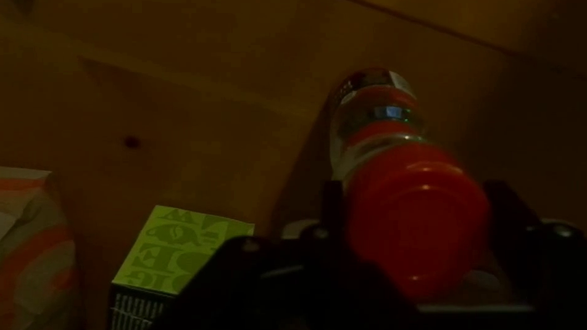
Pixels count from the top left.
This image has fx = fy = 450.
Quick sanity check: pixel 476,285 more than 510 mm out from the camera?

no

Give the depth of the round red lid seen at 418,227 relative to the camera.

about 148 mm

Is the paper bag seen at 2,257 less than 360 mm away from where the picture was taken?

yes

pixel 156,145 or pixel 442,259 nearer to camera

pixel 442,259

From this vantage point, how far off is pixel 552,87?

about 274 mm

Given pixel 399,245 and pixel 138,216, return the one farther from the camera.

pixel 138,216

Tell me the distance from the viewpoint to pixel 135,219.

about 323 mm

How far off is the paper bag seen at 2,257 from pixel 399,245?

about 216 mm

